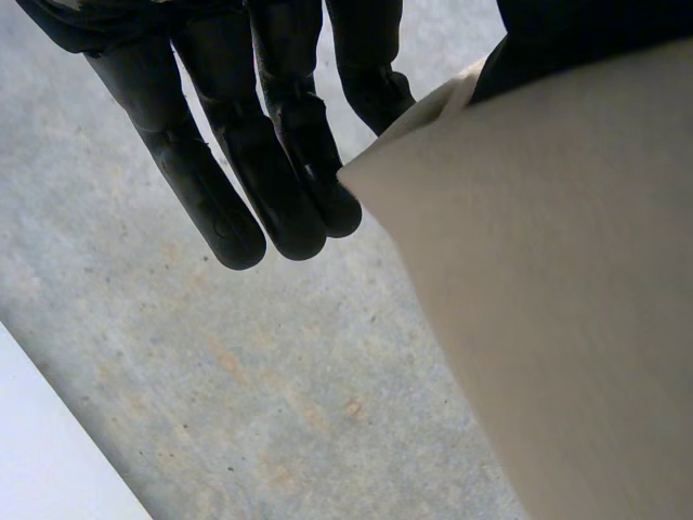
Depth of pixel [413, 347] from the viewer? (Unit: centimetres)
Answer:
68.7cm.
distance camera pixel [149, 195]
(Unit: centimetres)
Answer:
71.6cm.
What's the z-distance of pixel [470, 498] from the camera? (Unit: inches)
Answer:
25.3in.
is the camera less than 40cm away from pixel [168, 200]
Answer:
No.
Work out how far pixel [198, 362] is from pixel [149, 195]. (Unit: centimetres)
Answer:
29.2cm.
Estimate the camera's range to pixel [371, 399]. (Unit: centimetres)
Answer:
66.8cm.
